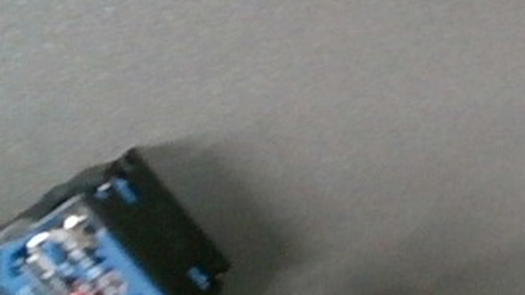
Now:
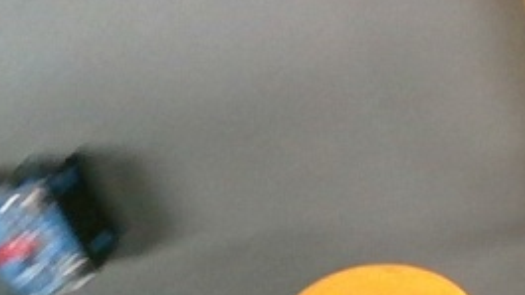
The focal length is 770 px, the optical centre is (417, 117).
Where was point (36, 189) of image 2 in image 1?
[82, 208]
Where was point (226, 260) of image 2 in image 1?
[382, 284]
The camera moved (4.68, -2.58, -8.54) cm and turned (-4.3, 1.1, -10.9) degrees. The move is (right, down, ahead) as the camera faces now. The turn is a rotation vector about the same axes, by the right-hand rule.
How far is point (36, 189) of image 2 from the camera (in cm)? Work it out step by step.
Same point in image 1: (82, 208)
Lens distortion: small
With the camera's turn undone = (82, 208) rotated by (4.3, -1.1, 10.9) degrees = (60, 84)
Disparity in y = 84 - 189 = -105 px
Pixels from centre = 84 - 117 = -33 px
Depth = (focal length * move down - pixels from centre * move ahead) / disparity = (770 * (-2.58) - (-33) * (-8.54)) / (-105) = (-1986.6 - 281.82) / (-105) = -2268.42 / (-105) = 21.6 cm
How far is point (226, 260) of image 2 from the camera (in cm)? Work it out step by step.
Same point in image 1: (382, 284)
Lens distortion: small
With the camera's turn undone = (382, 284) rotated by (4.3, -1.1, 10.9) degrees = (343, 214)
Disparity in x = 343 - 226 = 117 px
Pixels from centre = 343 - 417 = -74 px
Depth = (focal length * move right - pixels from centre * move ahead) / disparity = (770 * 4.68 - (-74) * (-8.54)) / 117 = (3603.6 - 631.96) / 117 = 2971.64 / 117 = 25.4 cm
